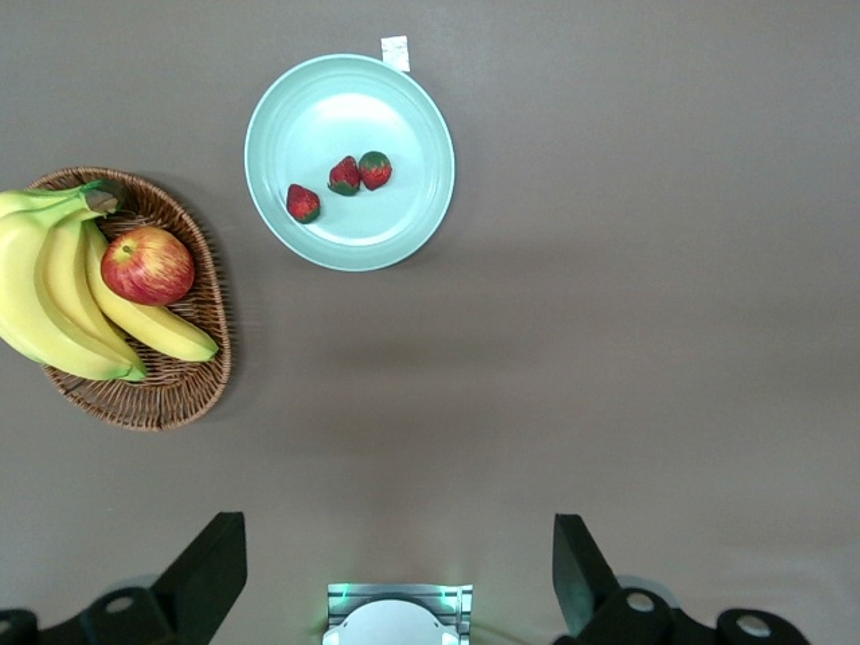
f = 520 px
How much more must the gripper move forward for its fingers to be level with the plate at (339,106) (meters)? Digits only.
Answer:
0.351
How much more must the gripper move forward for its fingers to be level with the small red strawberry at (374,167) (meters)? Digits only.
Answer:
0.346
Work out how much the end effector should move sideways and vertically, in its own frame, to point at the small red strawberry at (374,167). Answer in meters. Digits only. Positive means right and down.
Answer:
-0.047, -0.185
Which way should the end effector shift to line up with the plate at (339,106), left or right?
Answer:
left
